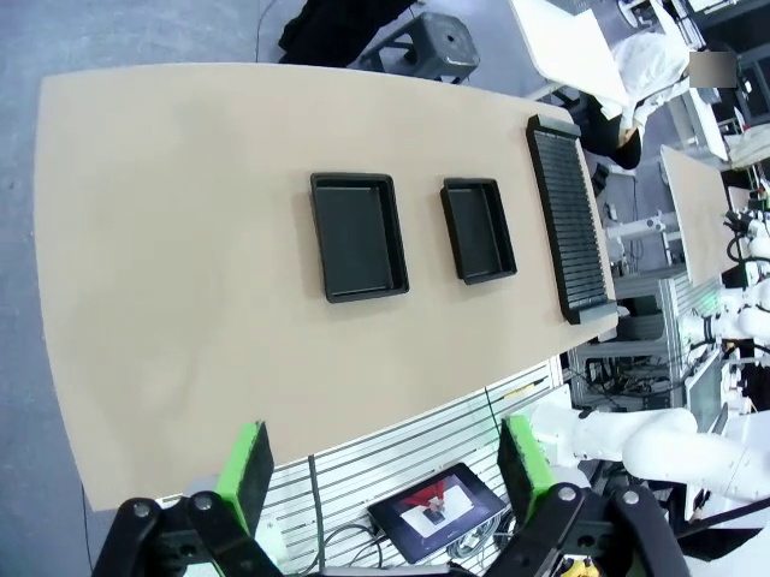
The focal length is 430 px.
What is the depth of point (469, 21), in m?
2.262
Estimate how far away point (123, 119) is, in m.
0.482
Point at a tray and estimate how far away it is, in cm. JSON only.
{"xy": [477, 225], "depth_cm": 79.9}
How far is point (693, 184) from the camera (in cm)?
164.7
